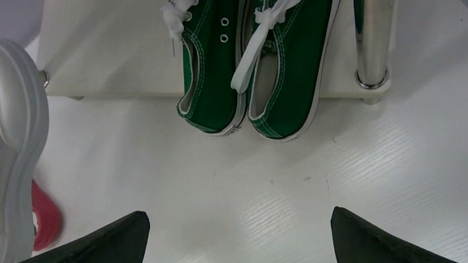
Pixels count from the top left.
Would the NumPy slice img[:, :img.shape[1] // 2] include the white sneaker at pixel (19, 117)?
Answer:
yes
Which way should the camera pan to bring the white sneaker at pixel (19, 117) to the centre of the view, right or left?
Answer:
left
